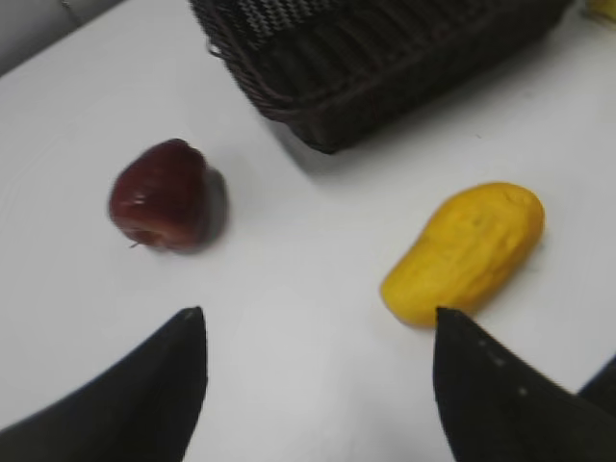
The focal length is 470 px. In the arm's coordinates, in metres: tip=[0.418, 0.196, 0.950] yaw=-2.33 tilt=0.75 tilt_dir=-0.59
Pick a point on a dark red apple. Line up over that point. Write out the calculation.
Dark red apple: pixel (165, 195)
Spot straight below the gripper: (360, 381)
Gap right in the picture ≈ -0.129 m
Gap up in the picture ≈ 0.117 m
Picture right, in the arm's axes = (cos(yaw), sin(yaw)) = (cos(-2.33), sin(-2.33)) = (-0.688, -0.725)
Picture up, in the arm's axes = (-sin(yaw), cos(yaw)) = (0.725, -0.688)
Move = gap right · picture right + gap up · picture up = -0.129 · (-0.688, -0.725) + 0.117 · (0.725, -0.688) = (0.174, 0.013) m
New position = tip + move = (0.418, 0.196) + (0.174, 0.013) = (0.592, 0.209) m
Distance to move = √(0.174² + 0.013²) = 0.174 m
Lined up before the move (within 0.02 m)? 0.174 ≥ 0.02, so no
